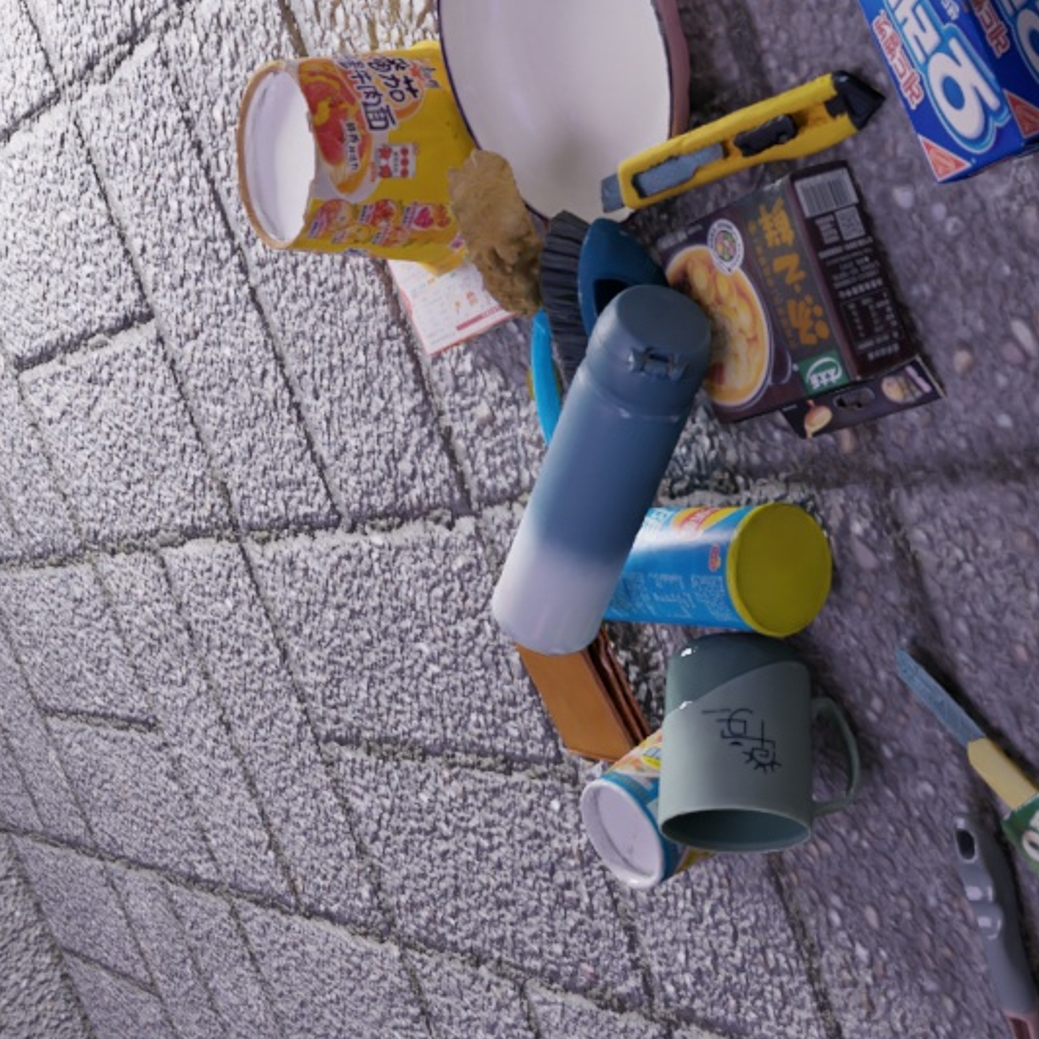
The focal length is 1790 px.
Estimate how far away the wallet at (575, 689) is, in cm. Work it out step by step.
Edge pixels: (516, 646), (650, 731)
True size parallel to the image plane ≈ 10.3 cm
Apparent size = √((650 - 516)² + (731 - 646)²) = 159 px
Distance from the camera = focal length × true size / apparent size = 1790 × 10.3 / 159 = 116.0 cm
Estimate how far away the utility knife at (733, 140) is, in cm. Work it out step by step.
Edge pixels: (618, 195), (878, 91)
True size parallel to the image plane ≈ 13.6 cm
Apparent size = √((878 - 618)² + (195 - 91)²) = 280 px
Distance from the camera = focal length × true size / apparent size = 1790 × 13.6 / 280 = 86.9 cm
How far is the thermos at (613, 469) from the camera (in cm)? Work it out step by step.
Edge pixels: (676, 292), (522, 648)
True size parallel to the image plane ≈ 20.6 cm
Apparent size = √((676 - 522)² + (648 - 292)²) = 388 px
Distance from the camera = focal length × true size / apparent size = 1790 × 20.6 / 388 = 95.0 cm
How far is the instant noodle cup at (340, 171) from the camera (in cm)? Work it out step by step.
Edge pixels: (235, 147), (476, 147)
True size parallel to the image plane ≈ 14.2 cm
Apparent size = 476 - 235 = 241 px
Distance from the camera = focal length × true size / apparent size = 1790 × 14.2 / 241 = 105.5 cm
